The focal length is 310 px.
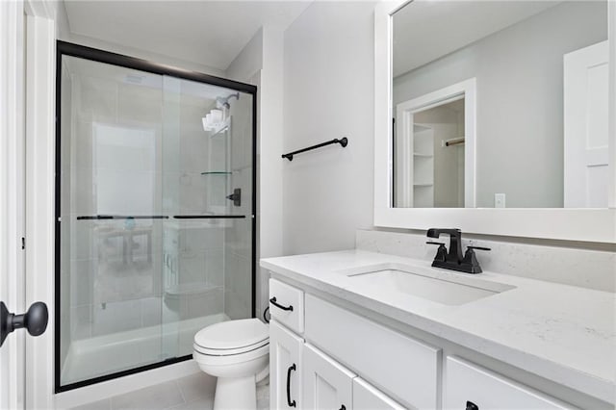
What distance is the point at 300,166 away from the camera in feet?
6.86

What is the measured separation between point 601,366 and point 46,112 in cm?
203

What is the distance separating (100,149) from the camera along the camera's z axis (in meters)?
2.08

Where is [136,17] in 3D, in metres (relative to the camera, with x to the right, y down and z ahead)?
(-1.21, -1.31, 2.17)

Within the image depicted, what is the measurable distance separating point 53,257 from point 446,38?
2.03 m

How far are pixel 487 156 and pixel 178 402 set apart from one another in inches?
75.7

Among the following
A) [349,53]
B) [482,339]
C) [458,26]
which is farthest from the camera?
[349,53]

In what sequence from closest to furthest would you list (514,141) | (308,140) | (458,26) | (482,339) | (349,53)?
(482,339) < (514,141) < (458,26) < (349,53) < (308,140)

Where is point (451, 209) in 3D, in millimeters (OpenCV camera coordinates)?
(538, 16, 1154)

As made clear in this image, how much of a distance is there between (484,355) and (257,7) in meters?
2.28

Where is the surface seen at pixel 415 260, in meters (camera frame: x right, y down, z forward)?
(0.43, 0.22, 1.22)

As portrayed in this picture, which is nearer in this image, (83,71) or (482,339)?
(482,339)

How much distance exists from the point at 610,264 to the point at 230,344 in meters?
1.43

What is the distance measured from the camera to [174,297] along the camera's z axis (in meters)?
2.21

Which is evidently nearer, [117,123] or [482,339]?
[482,339]

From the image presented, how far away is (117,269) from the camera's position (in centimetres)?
218

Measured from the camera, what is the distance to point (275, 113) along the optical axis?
2.30 m

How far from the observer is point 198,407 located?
1641mm

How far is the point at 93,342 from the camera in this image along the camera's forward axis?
80.0 inches

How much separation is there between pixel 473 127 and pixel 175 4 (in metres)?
2.01

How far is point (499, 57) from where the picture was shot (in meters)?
1.05

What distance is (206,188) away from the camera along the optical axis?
2.24m

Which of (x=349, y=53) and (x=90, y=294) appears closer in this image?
(x=349, y=53)
